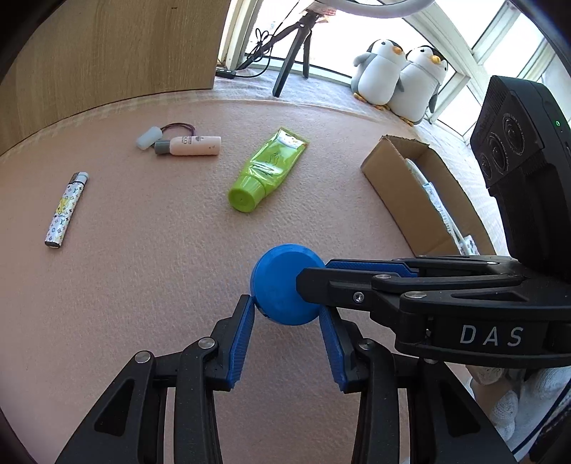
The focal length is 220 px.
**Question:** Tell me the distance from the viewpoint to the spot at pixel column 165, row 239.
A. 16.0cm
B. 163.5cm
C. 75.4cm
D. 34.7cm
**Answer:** A. 16.0cm

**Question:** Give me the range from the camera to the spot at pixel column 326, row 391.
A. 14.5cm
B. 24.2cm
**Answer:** A. 14.5cm

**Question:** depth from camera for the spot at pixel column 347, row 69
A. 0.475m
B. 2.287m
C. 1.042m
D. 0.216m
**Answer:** A. 0.475m

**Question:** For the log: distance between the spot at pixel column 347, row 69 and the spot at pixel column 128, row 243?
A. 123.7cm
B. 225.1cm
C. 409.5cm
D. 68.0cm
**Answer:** D. 68.0cm

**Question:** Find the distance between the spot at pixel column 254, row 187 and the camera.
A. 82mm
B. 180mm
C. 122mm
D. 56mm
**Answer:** B. 180mm

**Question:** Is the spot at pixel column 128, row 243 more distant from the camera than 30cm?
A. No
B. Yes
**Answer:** A. No

